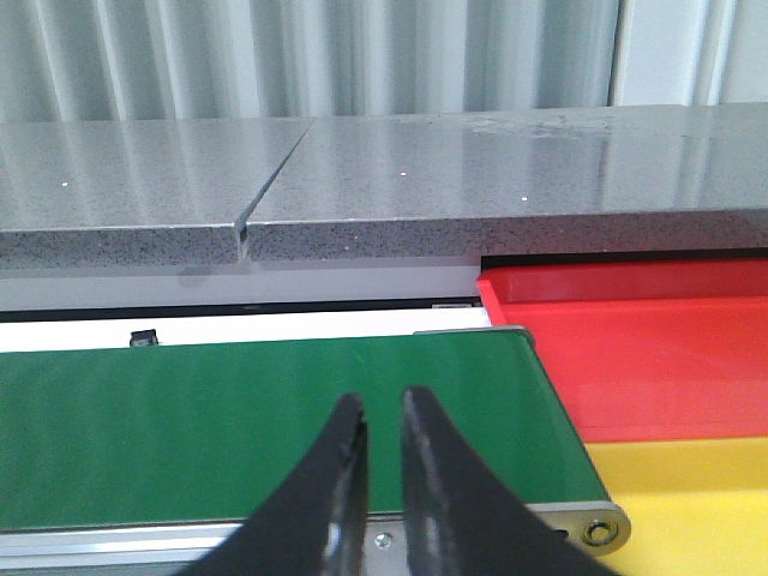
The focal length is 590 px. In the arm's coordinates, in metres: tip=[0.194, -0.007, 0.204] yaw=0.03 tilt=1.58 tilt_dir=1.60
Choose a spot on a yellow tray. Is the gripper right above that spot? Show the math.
Yellow tray: at (690, 497)
Spot straight below the gripper: (391, 434)
Error right in the picture ≈ 0.150 m
Error up in the picture ≈ 0.168 m (measured in the arm's xy plane; from this camera angle, the point appears below the landing spot)
Picture right, in the arm's axes = (cos(yaw), sin(yaw)) = (cos(0.03), sin(0.03)) = (1.000, 0.030)
Picture up, in the arm's axes = (-sin(yaw), cos(yaw)) = (-0.030, 1.000)
Move = error right · picture right + error up · picture up = 0.150 · (1.000, 0.030) + 0.168 · (-0.030, 1.000) = (0.145, 0.173) m
New position = tip + move = (0.194, -0.007) + (0.145, 0.173) = (0.339, 0.166) m
Distance to move = √(0.145² + 0.173²) = 0.226 m
Lined up (within 0.02 m)? 0.226 ≥ 0.02, so no
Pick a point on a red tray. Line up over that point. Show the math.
Red tray: at (648, 348)
Spot straight below the gripper: (391, 434)
Error right in the picture ≈ 0.194 m
Error up in the picture ≈ 0.324 m
Picture right, in the arm's axes = (cos(yaw), sin(yaw)) = (cos(0.03), sin(0.03)) = (1.000, 0.030)
Picture up, in the arm's axes = (-sin(yaw), cos(yaw)) = (-0.030, 1.000)
Move = error right · picture right + error up · picture up = 0.194 · (1.000, 0.030) + 0.324 · (-0.030, 1.000) = (0.184, 0.330) m
New position = tip + move = (0.194, -0.007) + (0.184, 0.330) = (0.378, 0.323) m
Distance to move = √(0.184² + 0.330²) = 0.378 m
Already lined up (within 0.02 m)? 0.378 ≥ 0.02, so no
